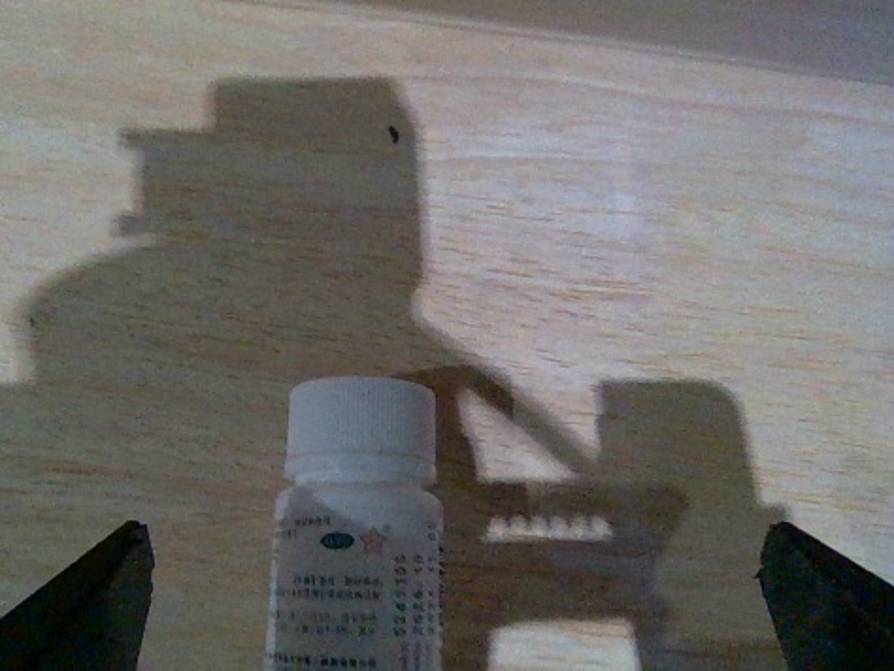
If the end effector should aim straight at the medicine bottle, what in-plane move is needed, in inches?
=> Needs 0.5 inches left and 0.5 inches down to point at the medicine bottle.
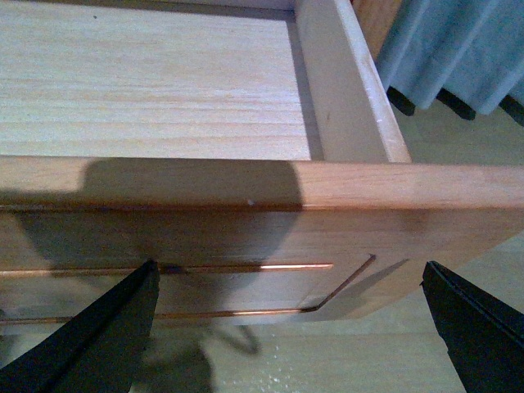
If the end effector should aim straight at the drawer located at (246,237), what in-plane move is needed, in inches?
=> Needs 0.5 inches left and 0.7 inches up to point at the drawer located at (246,237).
